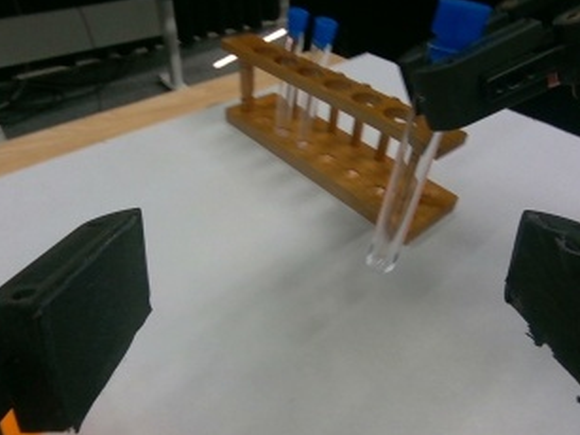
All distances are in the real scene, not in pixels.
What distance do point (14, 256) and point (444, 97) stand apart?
0.30 m

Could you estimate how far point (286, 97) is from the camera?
1.243 feet

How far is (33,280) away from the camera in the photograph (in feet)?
0.21

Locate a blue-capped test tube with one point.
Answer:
[403, 201]

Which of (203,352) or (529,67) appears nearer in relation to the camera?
(529,67)

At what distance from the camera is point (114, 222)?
3.34 inches

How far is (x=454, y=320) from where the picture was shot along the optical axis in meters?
0.26

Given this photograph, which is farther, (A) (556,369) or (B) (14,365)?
(A) (556,369)

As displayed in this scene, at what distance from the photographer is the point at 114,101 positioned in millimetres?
1777

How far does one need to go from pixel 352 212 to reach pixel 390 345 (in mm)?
121

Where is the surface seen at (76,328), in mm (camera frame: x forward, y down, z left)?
(69, 19, 36)

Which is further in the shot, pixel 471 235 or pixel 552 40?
pixel 471 235

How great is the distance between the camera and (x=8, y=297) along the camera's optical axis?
60 millimetres

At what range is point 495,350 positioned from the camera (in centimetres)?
24.8

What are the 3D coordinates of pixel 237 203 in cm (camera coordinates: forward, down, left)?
(34.1, -1.2, 4.4)

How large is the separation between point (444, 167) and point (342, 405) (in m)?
0.26

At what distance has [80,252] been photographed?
73mm

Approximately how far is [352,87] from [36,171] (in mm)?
284
